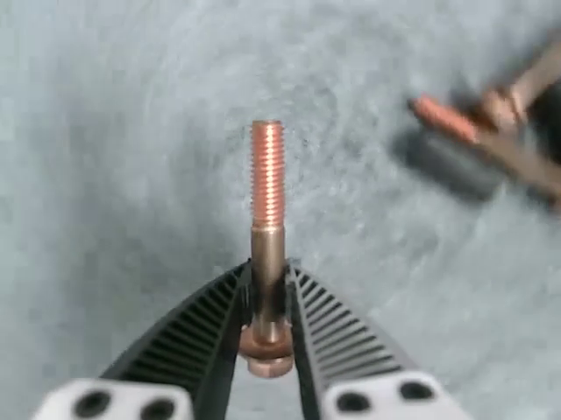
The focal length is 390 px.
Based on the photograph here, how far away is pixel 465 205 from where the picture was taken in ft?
0.529

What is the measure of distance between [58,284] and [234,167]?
0.434 ft

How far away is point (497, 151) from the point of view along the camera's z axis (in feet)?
0.496

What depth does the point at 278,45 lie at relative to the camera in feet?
0.605

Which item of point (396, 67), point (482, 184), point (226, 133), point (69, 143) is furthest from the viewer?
point (69, 143)

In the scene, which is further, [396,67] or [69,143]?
[69,143]

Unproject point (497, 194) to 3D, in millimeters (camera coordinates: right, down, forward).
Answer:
(86, -6, 158)

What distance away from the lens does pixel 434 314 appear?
0.166 metres

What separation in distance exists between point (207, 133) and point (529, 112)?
0.139 m

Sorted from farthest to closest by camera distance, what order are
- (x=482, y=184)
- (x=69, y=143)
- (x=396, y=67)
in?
(x=69, y=143) > (x=396, y=67) > (x=482, y=184)

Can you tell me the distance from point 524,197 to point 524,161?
0.050ft

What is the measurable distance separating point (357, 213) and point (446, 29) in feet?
0.276

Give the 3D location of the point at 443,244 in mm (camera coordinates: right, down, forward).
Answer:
(67, 14, 164)

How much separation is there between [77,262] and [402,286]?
17.8cm

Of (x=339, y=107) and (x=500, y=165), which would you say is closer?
(x=500, y=165)

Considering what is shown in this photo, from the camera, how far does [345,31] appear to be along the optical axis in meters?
0.175

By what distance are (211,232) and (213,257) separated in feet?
0.042

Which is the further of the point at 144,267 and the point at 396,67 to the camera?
the point at 144,267

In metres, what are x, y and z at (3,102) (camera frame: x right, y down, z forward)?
(-0.169, -0.066, 0.240)

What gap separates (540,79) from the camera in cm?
14.6

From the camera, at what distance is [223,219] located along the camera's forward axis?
0.643 ft

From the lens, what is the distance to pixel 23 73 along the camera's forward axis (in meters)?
0.234

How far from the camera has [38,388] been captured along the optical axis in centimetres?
24.4
